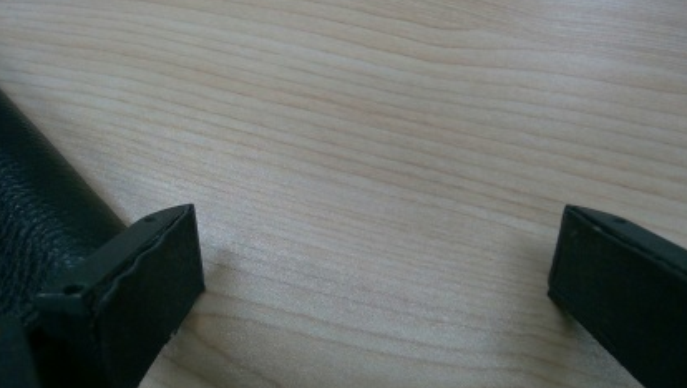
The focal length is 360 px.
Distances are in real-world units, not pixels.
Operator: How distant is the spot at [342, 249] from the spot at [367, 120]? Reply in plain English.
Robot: approx 0.045 meters
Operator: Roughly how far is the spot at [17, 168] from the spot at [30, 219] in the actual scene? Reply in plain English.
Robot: The distance is about 0.025 meters.
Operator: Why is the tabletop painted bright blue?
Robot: The tabletop isn't blue; it has a pale, light-brown wood grain.
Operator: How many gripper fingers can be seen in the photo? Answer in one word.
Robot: Two
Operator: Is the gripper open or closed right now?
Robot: The gripper is open.
